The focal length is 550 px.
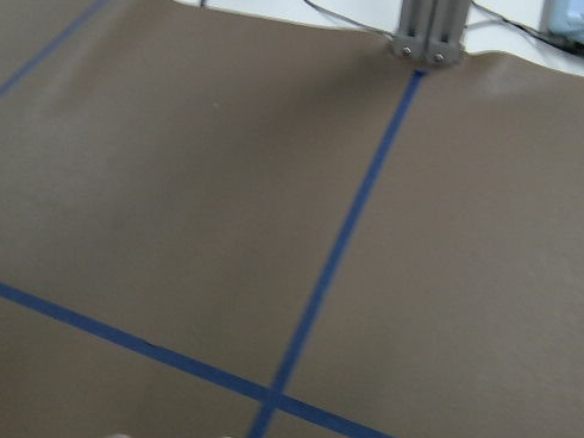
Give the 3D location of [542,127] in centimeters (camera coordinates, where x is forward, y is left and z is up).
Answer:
(50.0, -22.5, 8.2)

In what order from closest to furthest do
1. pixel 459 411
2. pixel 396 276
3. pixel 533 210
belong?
1. pixel 459 411
2. pixel 396 276
3. pixel 533 210

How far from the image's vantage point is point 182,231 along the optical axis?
0.449 metres

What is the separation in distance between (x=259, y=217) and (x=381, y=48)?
0.252 meters

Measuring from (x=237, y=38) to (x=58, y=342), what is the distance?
38.1cm

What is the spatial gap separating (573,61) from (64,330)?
0.676 m

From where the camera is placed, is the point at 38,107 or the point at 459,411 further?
the point at 38,107

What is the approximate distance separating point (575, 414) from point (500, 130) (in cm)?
25.6

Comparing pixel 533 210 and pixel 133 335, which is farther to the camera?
pixel 533 210

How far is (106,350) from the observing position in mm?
386

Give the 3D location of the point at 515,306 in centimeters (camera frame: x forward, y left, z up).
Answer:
(39.3, -15.9, -6.2)

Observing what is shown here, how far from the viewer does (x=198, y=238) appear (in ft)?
1.454

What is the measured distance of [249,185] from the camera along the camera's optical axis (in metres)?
0.477

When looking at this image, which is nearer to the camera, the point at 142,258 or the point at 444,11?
the point at 142,258

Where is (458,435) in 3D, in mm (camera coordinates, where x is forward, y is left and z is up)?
(340, -103, -134)

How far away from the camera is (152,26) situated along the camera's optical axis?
638 millimetres

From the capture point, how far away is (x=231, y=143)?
510 millimetres

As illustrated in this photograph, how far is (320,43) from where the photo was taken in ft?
1.966

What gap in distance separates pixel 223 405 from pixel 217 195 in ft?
0.600

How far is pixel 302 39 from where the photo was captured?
1.984 ft

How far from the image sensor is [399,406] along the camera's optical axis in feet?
1.155

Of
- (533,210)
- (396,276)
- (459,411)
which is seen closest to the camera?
(459,411)

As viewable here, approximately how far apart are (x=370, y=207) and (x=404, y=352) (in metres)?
0.129
